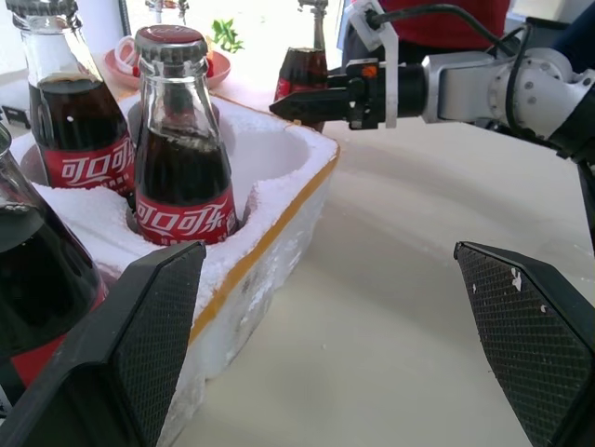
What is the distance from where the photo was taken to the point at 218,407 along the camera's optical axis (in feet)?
0.686

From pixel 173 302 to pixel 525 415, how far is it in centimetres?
7.5

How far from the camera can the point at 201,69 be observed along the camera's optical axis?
0.508 ft

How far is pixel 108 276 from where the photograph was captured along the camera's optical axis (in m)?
0.156

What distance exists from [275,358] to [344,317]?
60mm

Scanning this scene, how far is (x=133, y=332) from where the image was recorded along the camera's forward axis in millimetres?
61

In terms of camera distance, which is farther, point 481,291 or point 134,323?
point 481,291

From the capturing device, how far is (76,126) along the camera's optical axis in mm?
191

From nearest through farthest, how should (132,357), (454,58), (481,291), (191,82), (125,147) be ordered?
(132,357) → (481,291) → (191,82) → (125,147) → (454,58)

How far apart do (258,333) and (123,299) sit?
0.632 feet

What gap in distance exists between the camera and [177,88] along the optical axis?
0.154 metres

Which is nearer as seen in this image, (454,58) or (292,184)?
(292,184)

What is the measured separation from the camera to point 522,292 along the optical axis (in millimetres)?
73

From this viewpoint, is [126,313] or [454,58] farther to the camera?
[454,58]

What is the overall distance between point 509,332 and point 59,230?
13.1 cm

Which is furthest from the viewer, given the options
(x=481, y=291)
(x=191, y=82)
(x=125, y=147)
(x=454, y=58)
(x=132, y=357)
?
(x=454, y=58)

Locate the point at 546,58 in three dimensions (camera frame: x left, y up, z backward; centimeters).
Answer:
(-19.6, 13.2, -28.7)

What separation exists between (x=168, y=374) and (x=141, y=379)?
0.012m

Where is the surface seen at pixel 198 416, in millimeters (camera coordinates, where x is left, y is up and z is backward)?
(55, -107, -204)

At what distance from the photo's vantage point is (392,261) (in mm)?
319

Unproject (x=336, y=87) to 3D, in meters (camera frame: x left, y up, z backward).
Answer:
(-0.036, 0.129, -0.342)

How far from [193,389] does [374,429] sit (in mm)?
104

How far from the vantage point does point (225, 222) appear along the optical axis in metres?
0.193
